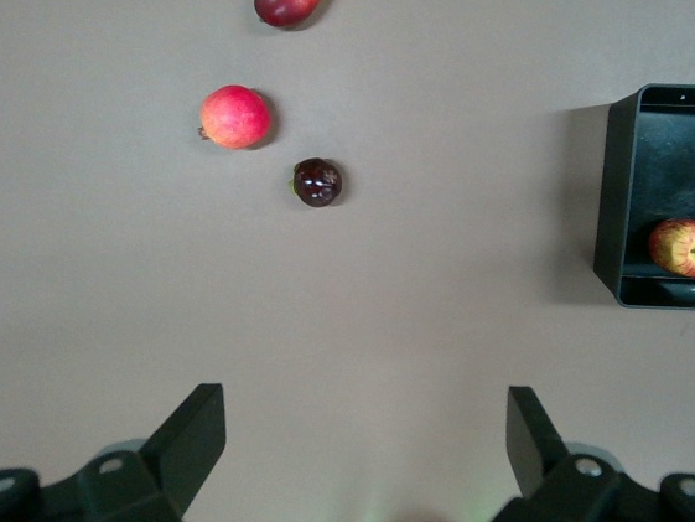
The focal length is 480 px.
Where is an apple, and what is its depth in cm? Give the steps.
Pixel: (685, 247)
Opposite edges: (686, 220), (686, 277)
Size in pixels = 277 - 220 = 57 px
Physical size ≈ 6.7 cm
Distance from the camera = focal length · physical size / size in pixels = 480 · 6.7 / 57 = 56.4 cm
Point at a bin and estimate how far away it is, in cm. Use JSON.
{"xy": [625, 180], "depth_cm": 51.6}
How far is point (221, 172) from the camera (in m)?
0.633
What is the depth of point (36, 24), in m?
0.614
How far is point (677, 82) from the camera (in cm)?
58.3
